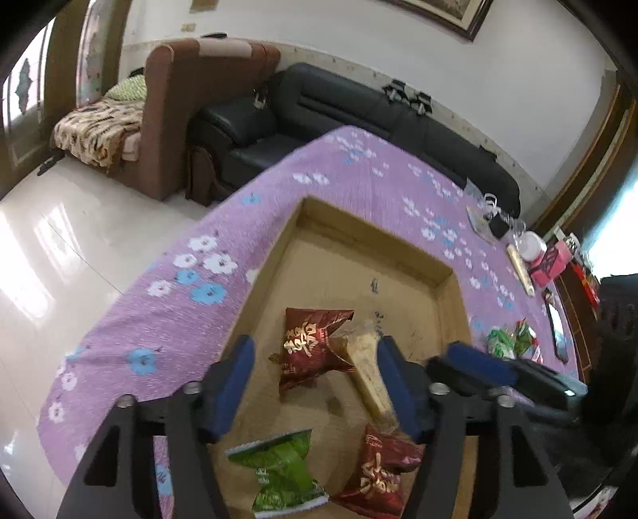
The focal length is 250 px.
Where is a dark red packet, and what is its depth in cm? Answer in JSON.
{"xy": [306, 353], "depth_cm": 15.4}
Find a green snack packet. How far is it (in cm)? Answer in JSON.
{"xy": [275, 454], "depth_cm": 10.1}
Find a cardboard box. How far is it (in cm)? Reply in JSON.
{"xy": [329, 258], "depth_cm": 25.4}
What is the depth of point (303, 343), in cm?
15.7
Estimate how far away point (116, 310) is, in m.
0.14
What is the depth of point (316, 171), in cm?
35.8
